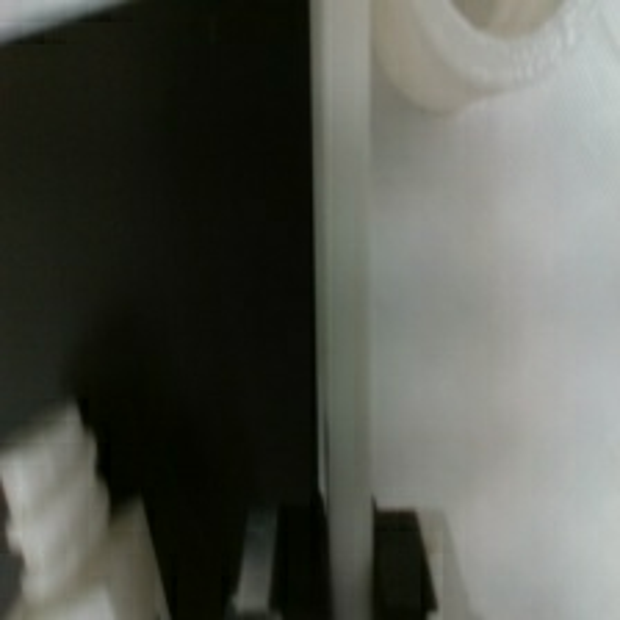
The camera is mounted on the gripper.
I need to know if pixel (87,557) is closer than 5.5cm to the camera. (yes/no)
No
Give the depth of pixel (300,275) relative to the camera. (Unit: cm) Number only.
13.4
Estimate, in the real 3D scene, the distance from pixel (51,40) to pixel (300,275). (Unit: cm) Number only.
7.8
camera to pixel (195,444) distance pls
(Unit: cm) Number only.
13.7
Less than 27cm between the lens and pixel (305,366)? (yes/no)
Yes
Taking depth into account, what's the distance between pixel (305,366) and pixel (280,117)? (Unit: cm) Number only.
4.3
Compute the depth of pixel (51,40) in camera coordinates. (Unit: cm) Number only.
12.1
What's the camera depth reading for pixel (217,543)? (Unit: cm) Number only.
14.1
